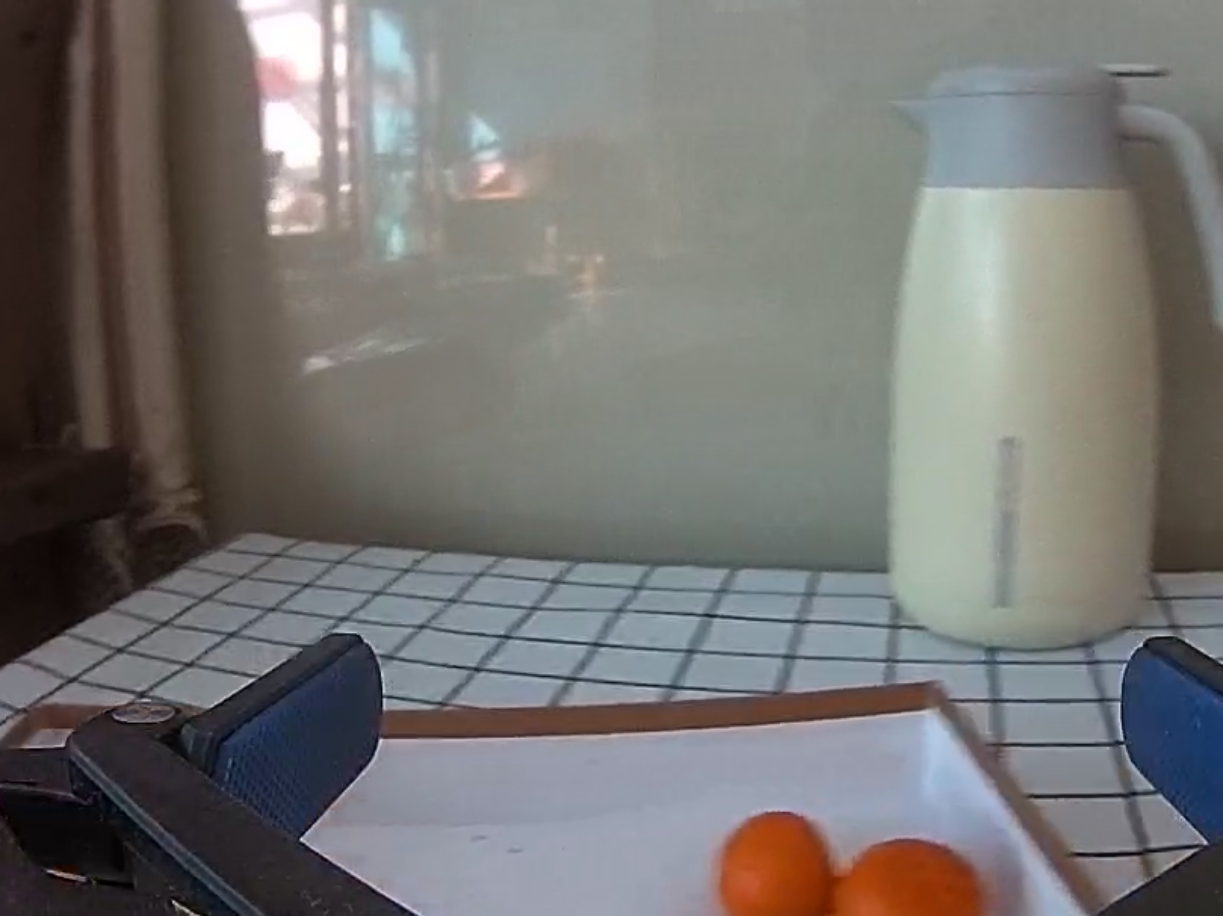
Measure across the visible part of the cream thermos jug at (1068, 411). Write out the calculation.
True span ≈ 26.6 cm
Edge pixels: (1061, 643), (1079, 69)
Span in the image = √((1079 - 1061)² + (643 - 69)²) = 574 px
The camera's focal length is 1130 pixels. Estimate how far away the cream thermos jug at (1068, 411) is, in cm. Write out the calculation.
Depth = focal length × true span / span in the image = 1130 × 26.6 / 574 = 52.4 cm
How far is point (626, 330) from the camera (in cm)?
67.3
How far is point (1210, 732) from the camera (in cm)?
11.1
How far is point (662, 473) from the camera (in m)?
0.681
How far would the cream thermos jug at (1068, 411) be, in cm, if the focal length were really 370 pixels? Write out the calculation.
Depth = focal length × true span / span in the image = 370 × 26.6 / 574 = 17.1 cm
